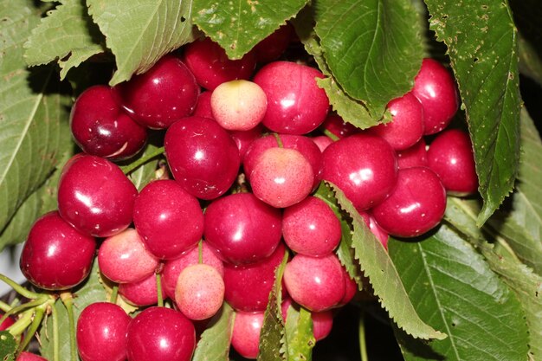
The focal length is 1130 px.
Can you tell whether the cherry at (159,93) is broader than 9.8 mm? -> Yes.
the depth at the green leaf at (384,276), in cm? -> The camera is 34 cm from the green leaf at (384,276).
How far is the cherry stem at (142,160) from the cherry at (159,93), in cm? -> Just about 3 cm.
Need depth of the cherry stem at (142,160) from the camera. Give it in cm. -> 35 cm from the camera.
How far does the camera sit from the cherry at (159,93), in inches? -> About 13 in.
